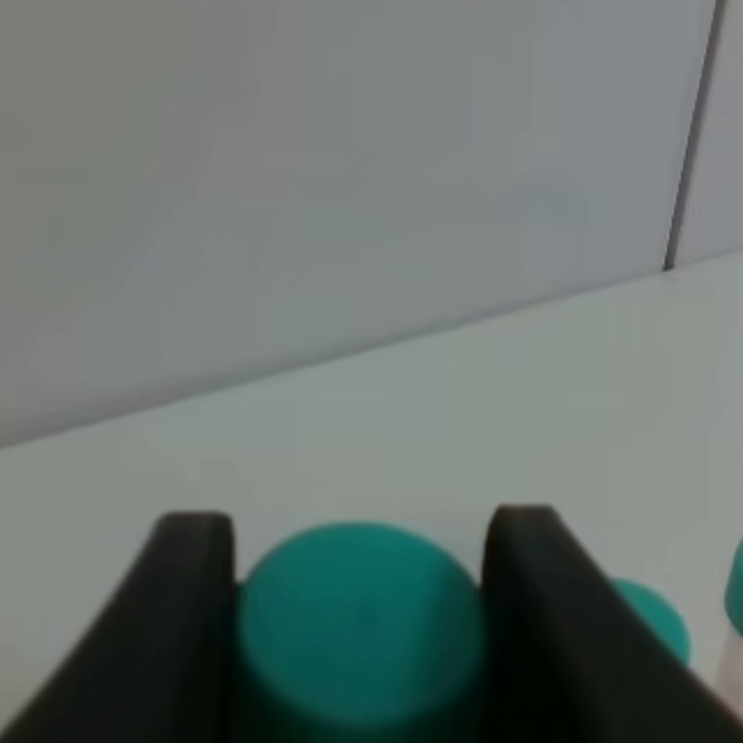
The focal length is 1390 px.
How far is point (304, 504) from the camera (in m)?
0.372
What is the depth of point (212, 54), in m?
0.355
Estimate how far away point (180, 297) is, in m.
0.394
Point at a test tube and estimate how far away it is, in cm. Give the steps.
Location: (357, 679)
Edges: (238, 668), (484, 668)
Apparent size = 484 - 238 = 246 px
Real size ≈ 1.8 cm
Distance from the camera = focal length * real size / apparent size = 1390 * 1.8 / 246 = 10.2 cm
